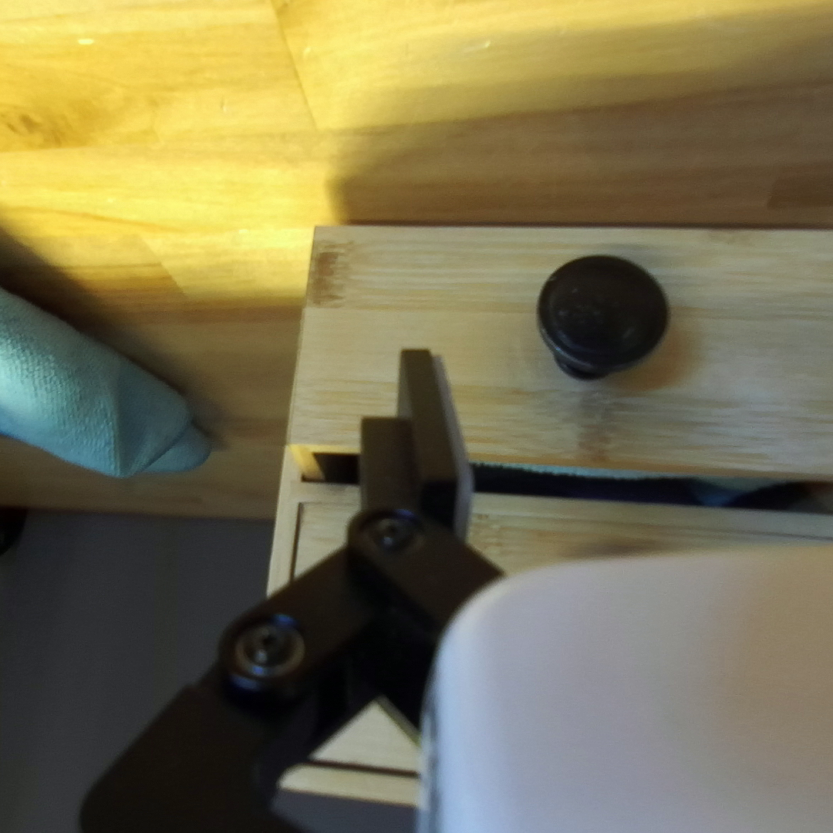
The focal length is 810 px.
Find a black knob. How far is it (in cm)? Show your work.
Location: (601, 315)
Edge pixels: (541, 336), (662, 291)
Apparent span = √((662 - 541)² + (336 - 291)²) = 129 px
Actual span ≈ 3.1 cm
Depth = focal length × actual span / apparent span = 810 × 3.1 / 129 = 19.5 cm
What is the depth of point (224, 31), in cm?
19.0
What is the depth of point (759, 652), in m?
0.067
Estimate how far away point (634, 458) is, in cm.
20.2
